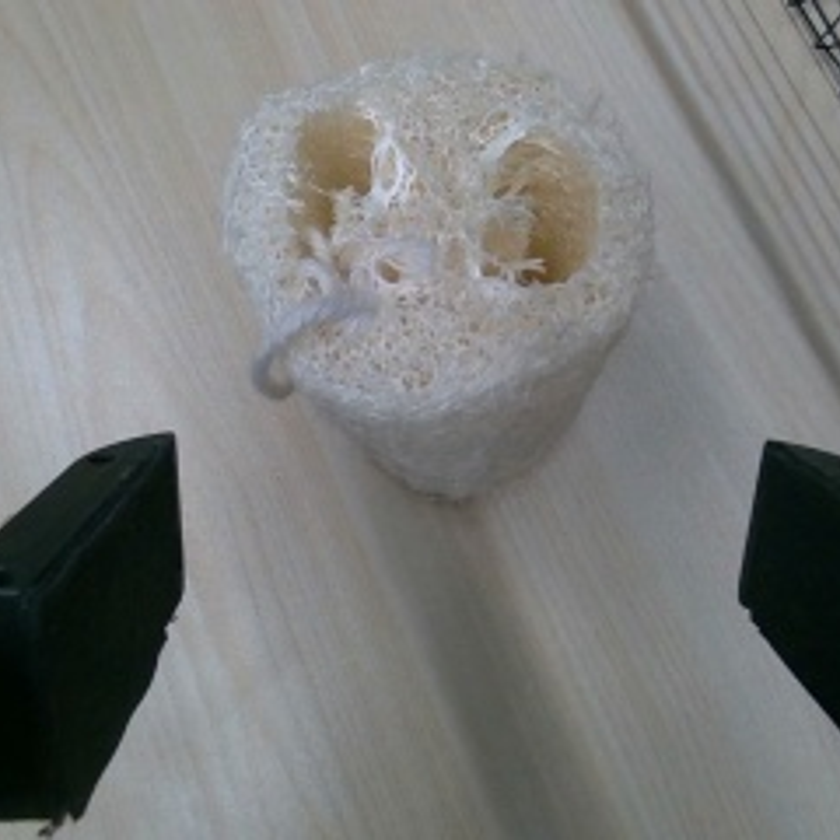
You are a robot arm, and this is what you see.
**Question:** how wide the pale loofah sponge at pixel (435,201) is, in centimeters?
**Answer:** 6.1

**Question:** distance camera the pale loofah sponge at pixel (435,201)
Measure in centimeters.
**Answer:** 10.9

